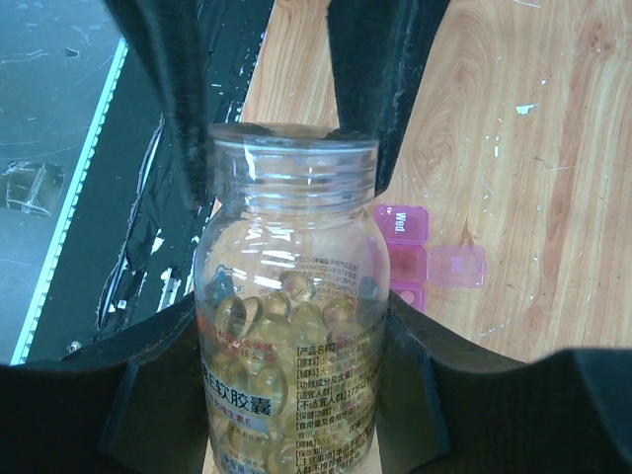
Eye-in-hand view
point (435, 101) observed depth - 12.3 inches
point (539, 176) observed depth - 11.7 inches
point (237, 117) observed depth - 12.8 inches
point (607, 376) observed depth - 1.3 inches
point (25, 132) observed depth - 13.3 inches
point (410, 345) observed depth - 3.2 inches
